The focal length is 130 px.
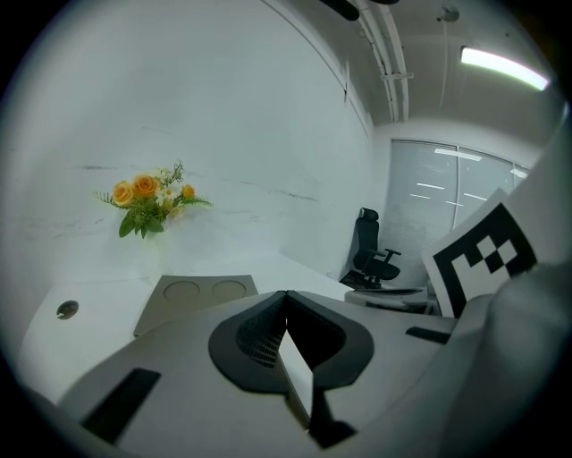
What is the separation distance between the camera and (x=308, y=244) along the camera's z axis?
2.888ft

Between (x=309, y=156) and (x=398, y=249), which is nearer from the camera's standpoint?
(x=309, y=156)

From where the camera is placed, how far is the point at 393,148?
5.194ft

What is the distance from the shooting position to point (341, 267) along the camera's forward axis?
1.729m

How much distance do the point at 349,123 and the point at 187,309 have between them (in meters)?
1.504

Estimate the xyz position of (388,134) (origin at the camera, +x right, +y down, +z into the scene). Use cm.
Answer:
(161.9, -147.4, 156.8)

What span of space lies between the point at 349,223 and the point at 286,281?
1.283m

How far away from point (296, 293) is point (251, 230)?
450 mm

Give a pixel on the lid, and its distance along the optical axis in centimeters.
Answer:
(192,293), 23.6 centimeters

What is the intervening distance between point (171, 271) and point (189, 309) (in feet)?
0.678

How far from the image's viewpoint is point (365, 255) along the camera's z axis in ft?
5.284

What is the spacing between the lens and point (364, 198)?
1743 mm

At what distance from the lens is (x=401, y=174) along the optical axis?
5.180 ft

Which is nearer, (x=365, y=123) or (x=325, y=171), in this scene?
(x=325, y=171)

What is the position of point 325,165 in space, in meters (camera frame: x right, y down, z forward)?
(0.259, -0.406, 0.805)

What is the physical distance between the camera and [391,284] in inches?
69.26

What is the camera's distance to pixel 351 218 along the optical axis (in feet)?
4.889

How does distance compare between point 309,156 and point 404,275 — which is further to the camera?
point 404,275
